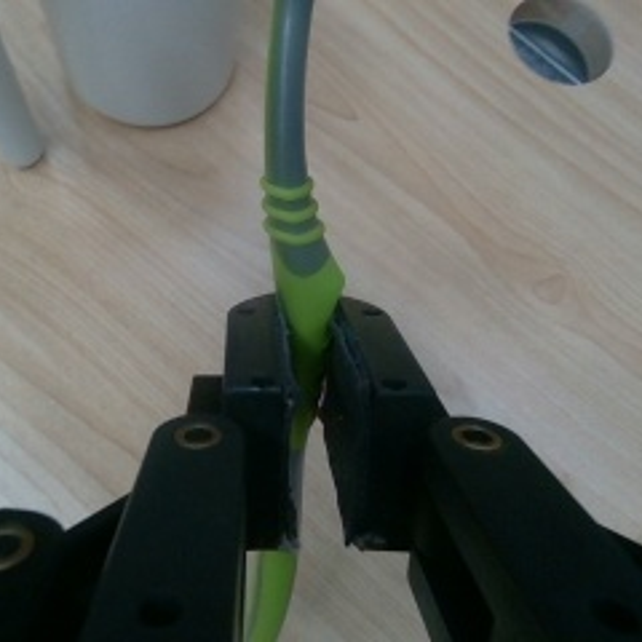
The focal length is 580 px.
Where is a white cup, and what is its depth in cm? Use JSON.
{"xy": [145, 49], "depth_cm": 18.6}
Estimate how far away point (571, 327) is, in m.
0.227
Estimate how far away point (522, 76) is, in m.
0.257
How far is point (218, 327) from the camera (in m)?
0.214
